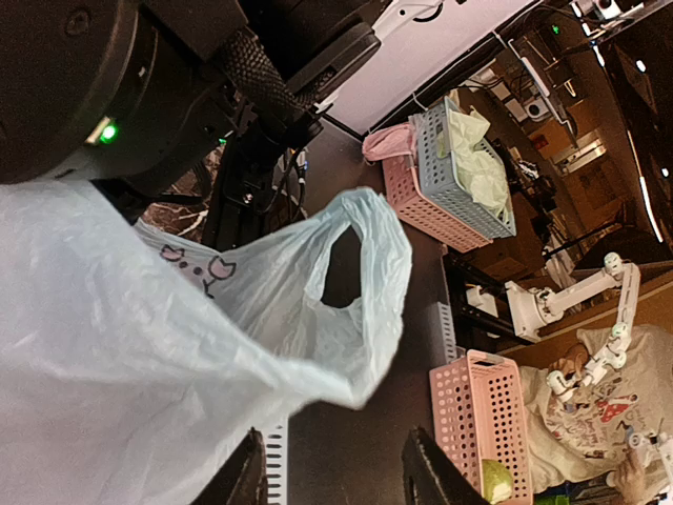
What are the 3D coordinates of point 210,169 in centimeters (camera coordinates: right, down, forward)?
(-15.3, -11.0, 44.8)

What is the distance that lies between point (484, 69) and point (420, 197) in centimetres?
27.4

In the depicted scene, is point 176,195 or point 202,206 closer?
point 176,195

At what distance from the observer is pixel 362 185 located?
66.2 centimetres

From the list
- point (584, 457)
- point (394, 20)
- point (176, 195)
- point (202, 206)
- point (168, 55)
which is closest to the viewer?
point (168, 55)

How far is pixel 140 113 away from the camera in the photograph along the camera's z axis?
0.069 metres

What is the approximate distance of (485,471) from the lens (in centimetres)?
43.5

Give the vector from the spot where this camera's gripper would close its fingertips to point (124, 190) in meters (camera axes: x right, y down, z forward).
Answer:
(-0.086, -0.080, 0.039)

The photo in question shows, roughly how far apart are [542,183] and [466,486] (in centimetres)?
409.2

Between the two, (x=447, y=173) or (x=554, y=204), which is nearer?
(x=447, y=173)

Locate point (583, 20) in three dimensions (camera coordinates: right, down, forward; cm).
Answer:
(45.1, -41.1, 43.1)

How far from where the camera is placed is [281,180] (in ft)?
1.667

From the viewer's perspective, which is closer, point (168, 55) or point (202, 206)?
point (168, 55)

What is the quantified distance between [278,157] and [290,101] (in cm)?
37.2

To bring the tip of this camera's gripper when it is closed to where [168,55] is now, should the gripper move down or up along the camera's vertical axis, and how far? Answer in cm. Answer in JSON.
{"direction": "up", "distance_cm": 10.0}

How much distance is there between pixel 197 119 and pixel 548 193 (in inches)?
158.78

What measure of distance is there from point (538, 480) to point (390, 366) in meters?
0.652

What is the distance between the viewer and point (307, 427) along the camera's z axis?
37.9 centimetres

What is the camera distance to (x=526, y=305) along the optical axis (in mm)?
836

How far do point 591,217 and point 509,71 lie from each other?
3622 millimetres

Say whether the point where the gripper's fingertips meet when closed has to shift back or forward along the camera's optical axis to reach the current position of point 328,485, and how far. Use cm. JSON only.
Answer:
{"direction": "forward", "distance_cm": 26.6}

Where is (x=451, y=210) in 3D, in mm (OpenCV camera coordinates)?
(235, -81, 654)

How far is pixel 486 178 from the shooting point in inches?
22.42

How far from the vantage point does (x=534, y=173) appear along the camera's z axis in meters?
3.548

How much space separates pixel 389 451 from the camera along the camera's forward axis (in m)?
0.436

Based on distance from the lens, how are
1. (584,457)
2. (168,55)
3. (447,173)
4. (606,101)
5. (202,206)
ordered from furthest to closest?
(606,101) → (584,457) → (447,173) → (202,206) → (168,55)

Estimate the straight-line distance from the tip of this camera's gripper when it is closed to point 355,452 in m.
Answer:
0.368
